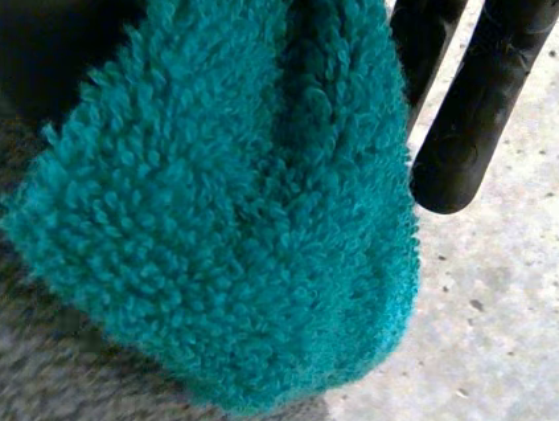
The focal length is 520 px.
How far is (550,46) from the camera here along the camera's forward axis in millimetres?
504

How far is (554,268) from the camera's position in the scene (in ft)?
1.592

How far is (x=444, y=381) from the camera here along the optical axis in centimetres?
48.5

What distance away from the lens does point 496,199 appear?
0.495 m

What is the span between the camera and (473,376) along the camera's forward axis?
1.586 ft

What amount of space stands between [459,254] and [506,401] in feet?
0.462

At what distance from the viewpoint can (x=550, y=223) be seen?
0.489m

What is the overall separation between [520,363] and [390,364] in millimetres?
119

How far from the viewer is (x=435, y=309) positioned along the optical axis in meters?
0.491

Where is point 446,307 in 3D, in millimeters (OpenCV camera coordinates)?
(157, 92, 491)

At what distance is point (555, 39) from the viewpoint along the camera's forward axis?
50.4cm

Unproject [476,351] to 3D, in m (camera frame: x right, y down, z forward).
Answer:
(0.184, 0.131, 0.485)

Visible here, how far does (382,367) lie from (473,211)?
17.2cm

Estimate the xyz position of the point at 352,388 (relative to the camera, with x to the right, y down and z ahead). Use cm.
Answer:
(6.8, 16.7, 49.1)

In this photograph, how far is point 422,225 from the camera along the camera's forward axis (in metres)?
0.500
